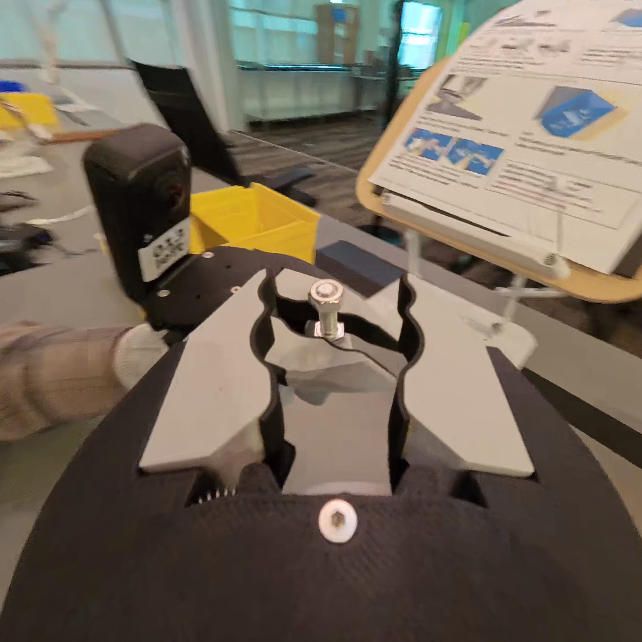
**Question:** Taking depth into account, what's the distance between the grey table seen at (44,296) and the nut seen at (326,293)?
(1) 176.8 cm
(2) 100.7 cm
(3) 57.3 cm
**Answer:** 3

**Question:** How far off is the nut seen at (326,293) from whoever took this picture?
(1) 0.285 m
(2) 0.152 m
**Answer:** 2

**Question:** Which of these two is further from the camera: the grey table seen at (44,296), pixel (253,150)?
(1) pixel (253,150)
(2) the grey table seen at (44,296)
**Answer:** 1

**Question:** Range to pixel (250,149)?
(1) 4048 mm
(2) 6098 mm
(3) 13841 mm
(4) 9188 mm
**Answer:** 1

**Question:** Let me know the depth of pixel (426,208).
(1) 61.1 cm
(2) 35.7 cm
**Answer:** 2

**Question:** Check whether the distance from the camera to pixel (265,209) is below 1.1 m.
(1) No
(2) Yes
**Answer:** 2

